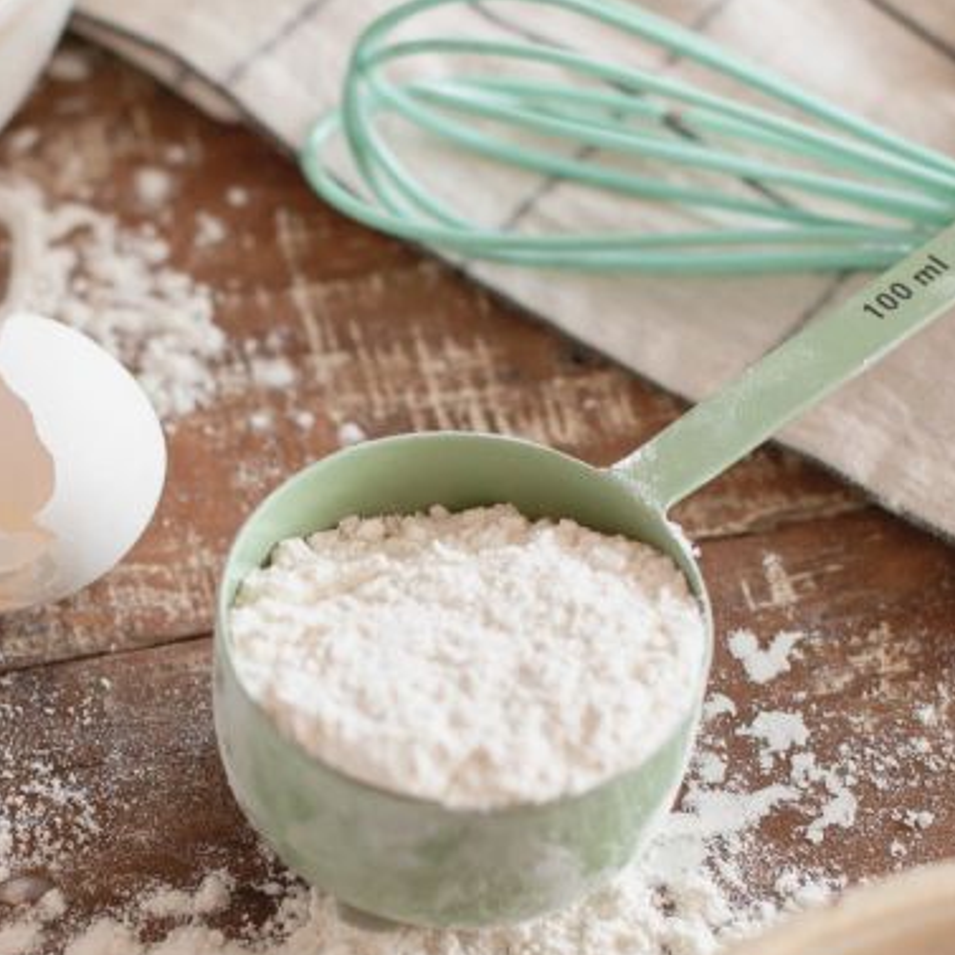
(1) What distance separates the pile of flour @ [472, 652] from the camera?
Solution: 49.5 cm
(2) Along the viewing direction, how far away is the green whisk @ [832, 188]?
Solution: 57.8 cm
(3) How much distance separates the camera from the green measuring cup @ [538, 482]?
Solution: 52.6 cm
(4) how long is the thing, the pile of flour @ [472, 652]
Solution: 6.7 cm
